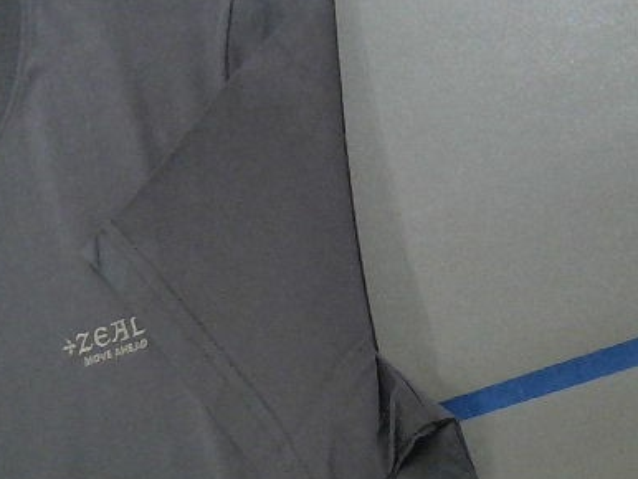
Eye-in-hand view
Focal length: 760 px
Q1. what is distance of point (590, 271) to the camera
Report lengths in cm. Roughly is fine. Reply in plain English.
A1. The estimated depth of point (590, 271) from the camera is 30 cm.

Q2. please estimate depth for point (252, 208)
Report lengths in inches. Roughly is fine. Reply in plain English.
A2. The distance between the lens and point (252, 208) is 14 in.

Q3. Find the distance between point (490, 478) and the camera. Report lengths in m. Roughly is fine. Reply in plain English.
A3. Point (490, 478) has a depth from the camera of 0.30 m.

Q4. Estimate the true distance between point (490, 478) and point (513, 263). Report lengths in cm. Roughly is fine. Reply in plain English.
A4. Measured point to point, point (490, 478) and point (513, 263) are 9 cm apart.

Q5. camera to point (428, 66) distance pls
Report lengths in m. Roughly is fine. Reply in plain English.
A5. Point (428, 66) has a depth from the camera of 0.33 m.

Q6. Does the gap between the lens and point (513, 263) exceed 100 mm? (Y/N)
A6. Y

